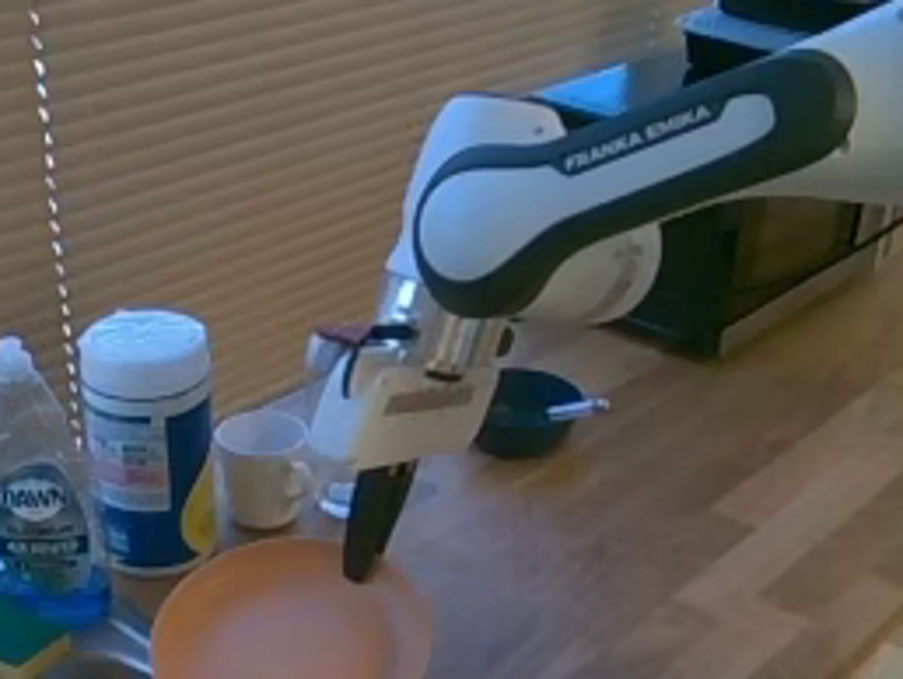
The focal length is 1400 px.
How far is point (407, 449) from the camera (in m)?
0.983
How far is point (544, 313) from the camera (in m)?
0.850
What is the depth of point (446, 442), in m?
1.033
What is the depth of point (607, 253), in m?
0.847
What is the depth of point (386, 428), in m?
0.945
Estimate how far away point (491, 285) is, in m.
0.806
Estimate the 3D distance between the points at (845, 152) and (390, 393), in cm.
32.4
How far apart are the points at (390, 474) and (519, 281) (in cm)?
22.8
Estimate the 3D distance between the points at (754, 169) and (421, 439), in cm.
33.3
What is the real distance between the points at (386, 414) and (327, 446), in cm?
4.8
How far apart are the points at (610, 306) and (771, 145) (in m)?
0.182
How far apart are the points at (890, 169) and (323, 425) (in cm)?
36.8
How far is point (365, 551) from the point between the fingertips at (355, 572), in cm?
2.6
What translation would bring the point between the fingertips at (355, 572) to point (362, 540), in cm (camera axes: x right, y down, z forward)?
0.4, -2.4, -1.9
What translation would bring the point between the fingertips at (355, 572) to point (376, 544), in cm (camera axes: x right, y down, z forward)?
1.4, -2.1, -1.8
